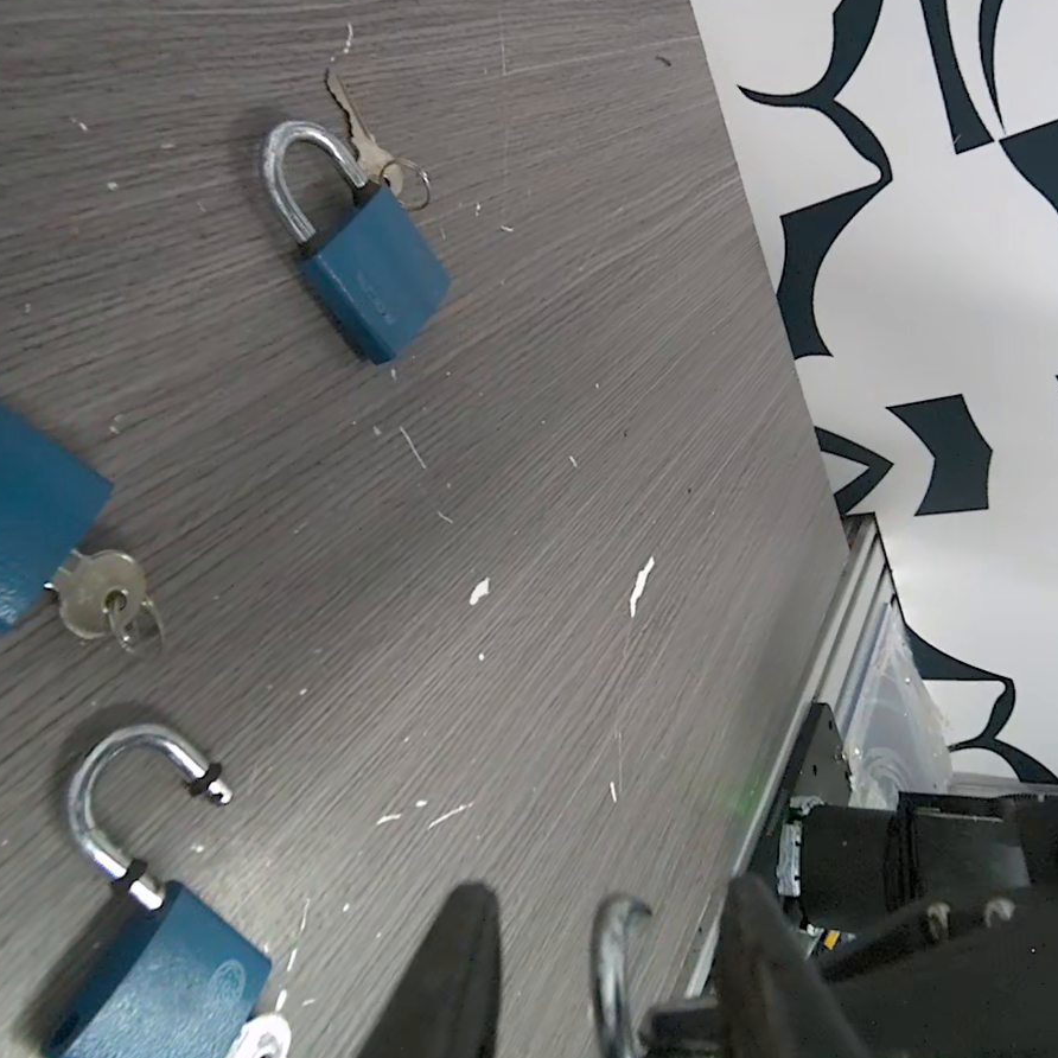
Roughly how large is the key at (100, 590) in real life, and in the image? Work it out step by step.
Physical size: about 2.1 cm
Endpoints: (88, 556), (120, 644)
Size in pixels = sqrt((120 - 88)^2 + (644 - 556)^2) = 94 px
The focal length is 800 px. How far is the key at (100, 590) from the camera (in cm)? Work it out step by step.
Distance from the camera = focal length * physical size / size in pixels = 800 * 2.1 / 94 = 17.9 cm
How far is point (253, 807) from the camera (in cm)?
21.8
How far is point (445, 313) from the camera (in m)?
0.30
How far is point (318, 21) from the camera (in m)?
0.27
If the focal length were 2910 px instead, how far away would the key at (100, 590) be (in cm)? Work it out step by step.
Distance from the camera = focal length * physical size / size in pixels = 2910 * 2.1 / 94 = 65.0 cm
